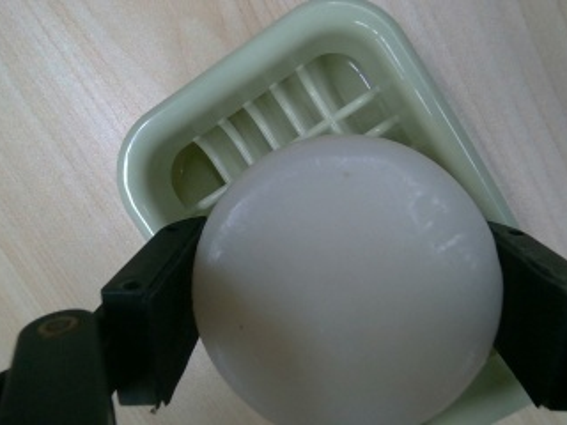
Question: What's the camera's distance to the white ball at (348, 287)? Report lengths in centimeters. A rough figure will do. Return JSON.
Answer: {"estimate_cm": 7}

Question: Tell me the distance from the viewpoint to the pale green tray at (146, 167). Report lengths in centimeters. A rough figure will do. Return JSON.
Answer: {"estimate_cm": 10}

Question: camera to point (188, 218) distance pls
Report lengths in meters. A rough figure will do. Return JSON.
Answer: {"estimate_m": 0.11}

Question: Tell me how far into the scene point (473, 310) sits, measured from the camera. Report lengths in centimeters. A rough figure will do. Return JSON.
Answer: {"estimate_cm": 7}

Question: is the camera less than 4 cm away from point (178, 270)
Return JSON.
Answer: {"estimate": false}

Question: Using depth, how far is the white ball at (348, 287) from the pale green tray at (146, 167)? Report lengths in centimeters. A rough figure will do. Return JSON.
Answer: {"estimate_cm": 6}

